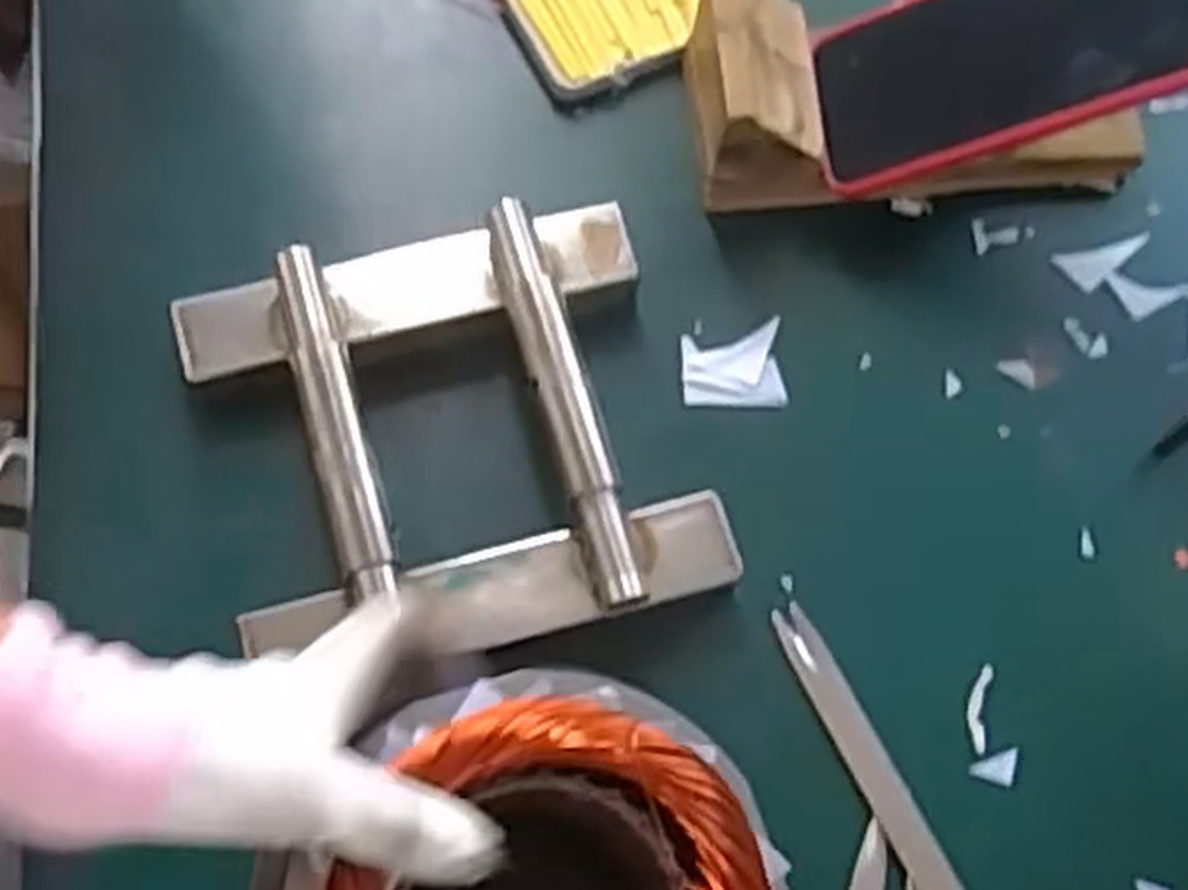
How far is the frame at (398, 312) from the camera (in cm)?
54.0
